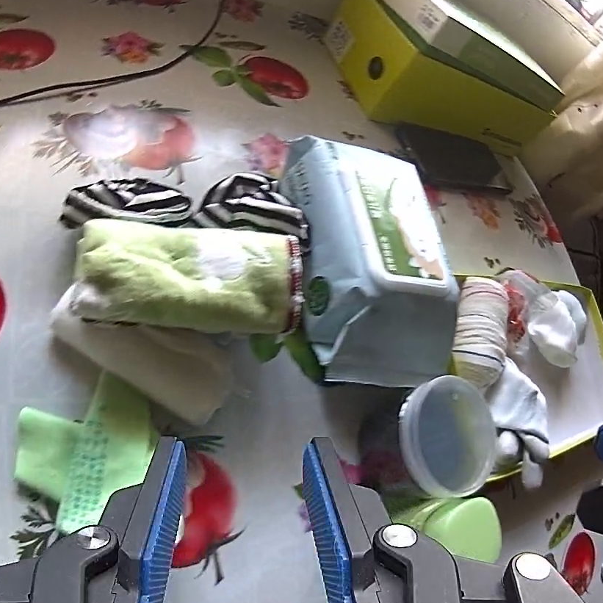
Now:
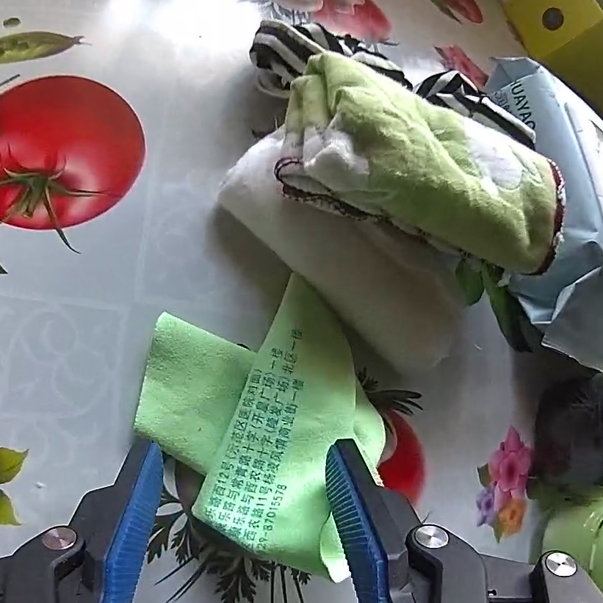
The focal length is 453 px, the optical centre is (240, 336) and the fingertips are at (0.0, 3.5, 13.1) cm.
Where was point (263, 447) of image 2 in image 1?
[89, 482]
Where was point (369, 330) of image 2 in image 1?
[160, 398]
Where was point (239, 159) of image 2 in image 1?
[59, 301]
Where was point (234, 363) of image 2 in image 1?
[68, 432]
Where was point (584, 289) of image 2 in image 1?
[358, 327]
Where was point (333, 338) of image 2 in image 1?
[132, 407]
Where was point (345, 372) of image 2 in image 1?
[139, 429]
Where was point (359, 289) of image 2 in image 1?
[144, 372]
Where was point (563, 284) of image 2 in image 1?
[340, 327]
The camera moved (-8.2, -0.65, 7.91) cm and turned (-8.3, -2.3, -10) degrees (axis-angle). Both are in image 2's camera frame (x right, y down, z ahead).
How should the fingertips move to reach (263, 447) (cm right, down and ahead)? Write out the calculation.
In image 1: (89, 482)
Lens distortion: too large to triangulate
Depth by eye: about 13.7 cm
Right of the camera = (x - centre x) * depth / focal length = (263 - 240) * 13.7 / 453 = 0.7 cm
Down from the camera = (y - centre y) * depth / focal length = (447 - 336) * 13.7 / 453 = 3.4 cm
From the fingertips = (right, down, depth) - fingertips = (0.7, 3.4, 13.7) - (0.0, 3.5, 13.1) = (0.7, -0.1, 0.6) cm
Between the fingers? maybe
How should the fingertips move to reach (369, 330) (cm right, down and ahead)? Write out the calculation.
In image 1: (160, 398)
Lens distortion: small
With the camera's turn undone = (160, 398) rotated by (8.3, 2.3, 10) degrees = (175, 319)
Shift in x = 175 - 369 = -194 px
Pixels from centre = 175 - 240 = -65 px
Depth = (focal length * move right - pixels from centre * move ahead) / shift = (453 * (-8.2) - (-65) * 7.91) / (-194) = (-3714.6 - (-514.15)) / (-194) = -3200.45 / (-194) = 16.5 cm
Right of the camera = (x - centre x) * depth / focal length = (369 - 240) * 16.5 / 453 = 4.7 cm
Down from the camera = (y - centre y) * depth / focal length = (330 - 336) * 16.5 / 453 = -0.2 cm
From the fingertips = (right, down, depth) - fingertips = (4.7, -0.2, 16.5) - (0.0, 3.5, 13.1) = (4.7, -3.7, 3.4) cm
Between the fingers? no
